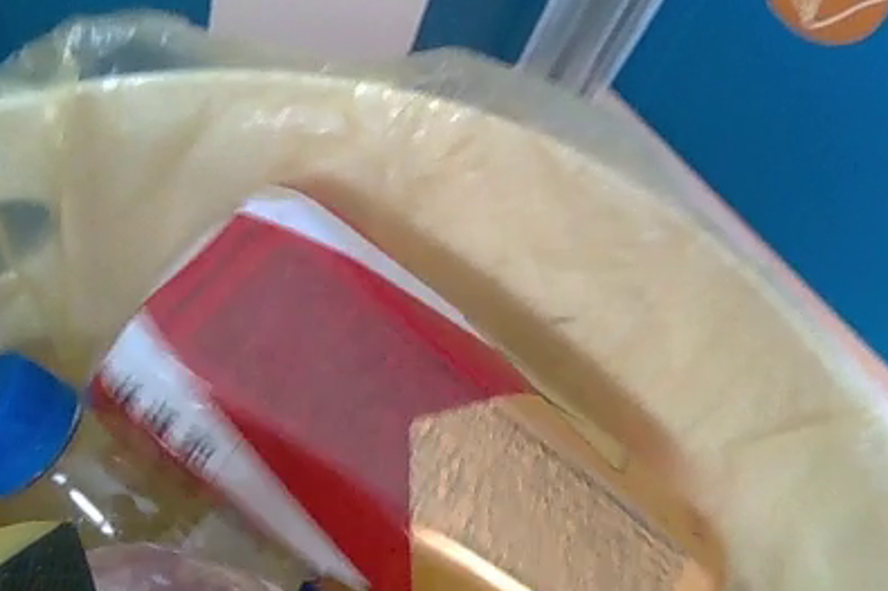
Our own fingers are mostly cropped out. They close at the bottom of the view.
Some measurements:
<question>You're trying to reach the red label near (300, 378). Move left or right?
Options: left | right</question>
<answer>left</answer>
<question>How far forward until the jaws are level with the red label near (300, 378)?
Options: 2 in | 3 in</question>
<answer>3 in</answer>
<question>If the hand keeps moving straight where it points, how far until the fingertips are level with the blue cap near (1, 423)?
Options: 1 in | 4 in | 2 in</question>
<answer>4 in</answer>
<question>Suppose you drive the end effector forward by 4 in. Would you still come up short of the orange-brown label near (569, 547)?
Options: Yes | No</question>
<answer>No</answer>
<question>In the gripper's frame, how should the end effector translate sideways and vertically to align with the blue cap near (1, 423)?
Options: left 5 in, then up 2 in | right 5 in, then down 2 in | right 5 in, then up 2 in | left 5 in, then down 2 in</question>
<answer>left 5 in, then down 2 in</answer>
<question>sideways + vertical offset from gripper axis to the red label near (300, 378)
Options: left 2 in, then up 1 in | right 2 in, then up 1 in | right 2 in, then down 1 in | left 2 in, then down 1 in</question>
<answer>left 2 in, then down 1 in</answer>
